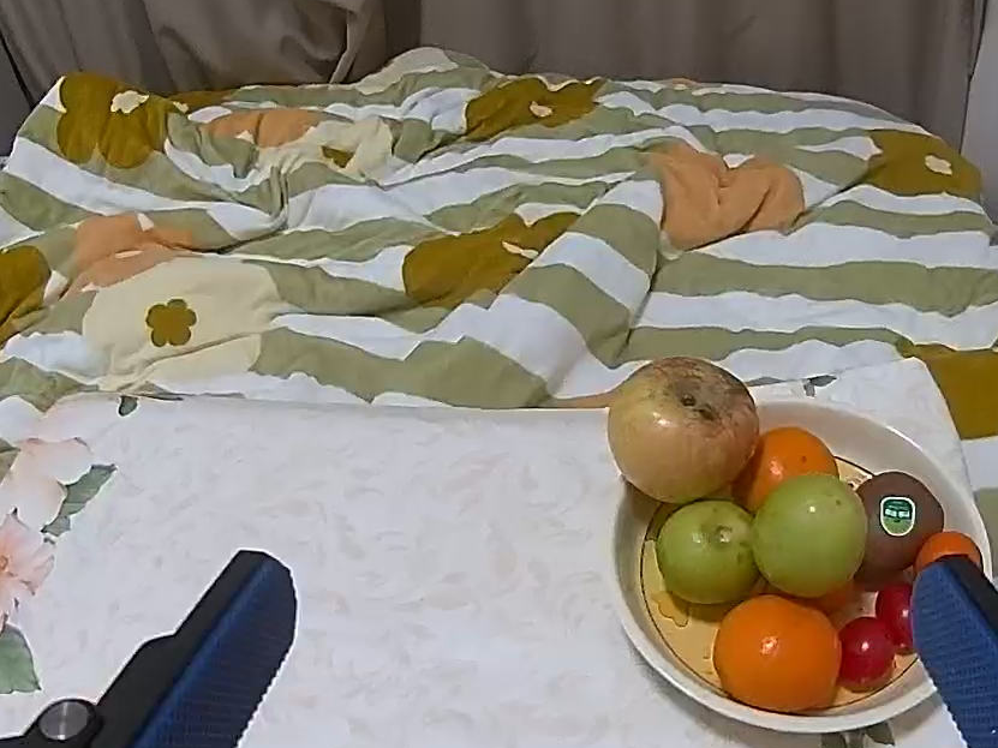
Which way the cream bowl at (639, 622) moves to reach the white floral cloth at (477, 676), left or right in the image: left.
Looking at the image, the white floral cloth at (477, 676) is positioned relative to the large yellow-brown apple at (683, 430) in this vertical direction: down.
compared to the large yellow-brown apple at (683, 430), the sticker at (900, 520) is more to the right in this shot.
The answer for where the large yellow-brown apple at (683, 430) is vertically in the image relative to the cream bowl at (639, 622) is up.
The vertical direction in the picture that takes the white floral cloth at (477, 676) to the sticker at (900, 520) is up.
